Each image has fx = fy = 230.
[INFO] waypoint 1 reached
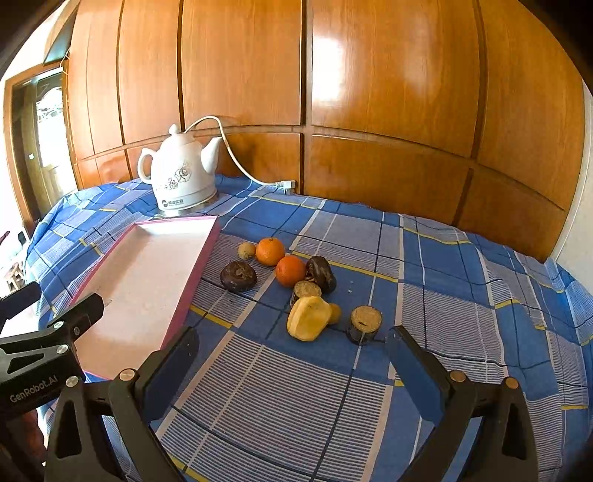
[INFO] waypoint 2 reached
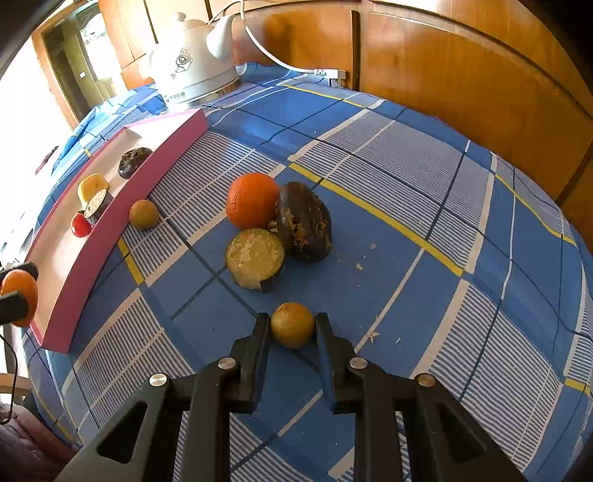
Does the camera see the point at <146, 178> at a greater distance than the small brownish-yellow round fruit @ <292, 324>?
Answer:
Yes
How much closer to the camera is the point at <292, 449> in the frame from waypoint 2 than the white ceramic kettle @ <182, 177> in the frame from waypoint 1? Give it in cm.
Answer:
31.6
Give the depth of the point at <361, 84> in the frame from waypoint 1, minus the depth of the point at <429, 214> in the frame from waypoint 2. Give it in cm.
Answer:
19.6
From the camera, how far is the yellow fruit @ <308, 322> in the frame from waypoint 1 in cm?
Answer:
22.1
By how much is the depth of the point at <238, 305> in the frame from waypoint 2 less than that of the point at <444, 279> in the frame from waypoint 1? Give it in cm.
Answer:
16.7
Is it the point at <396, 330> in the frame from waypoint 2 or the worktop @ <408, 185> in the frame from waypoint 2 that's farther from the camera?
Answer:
worktop @ <408, 185> in the frame from waypoint 2
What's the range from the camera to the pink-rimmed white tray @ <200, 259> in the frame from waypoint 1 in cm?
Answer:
28.9
